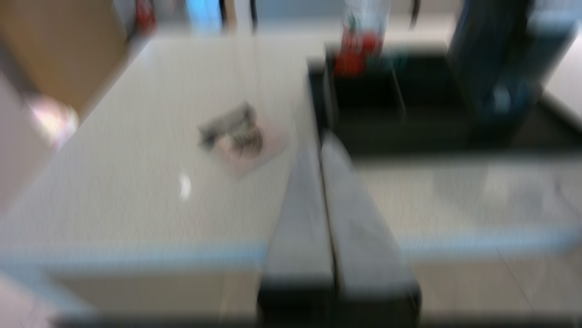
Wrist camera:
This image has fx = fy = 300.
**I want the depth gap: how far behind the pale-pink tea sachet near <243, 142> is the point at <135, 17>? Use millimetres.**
about 2375 millimetres

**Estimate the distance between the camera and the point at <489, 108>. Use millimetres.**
about 387 millimetres

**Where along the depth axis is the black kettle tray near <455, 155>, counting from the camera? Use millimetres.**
about 346 millimetres

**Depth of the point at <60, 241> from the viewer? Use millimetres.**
about 304 millimetres

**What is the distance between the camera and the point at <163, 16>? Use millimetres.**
about 3011 millimetres

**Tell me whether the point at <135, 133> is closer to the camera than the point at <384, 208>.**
no

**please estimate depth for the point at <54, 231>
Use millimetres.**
about 313 millimetres

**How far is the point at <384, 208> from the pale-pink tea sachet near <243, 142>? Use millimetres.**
about 194 millimetres

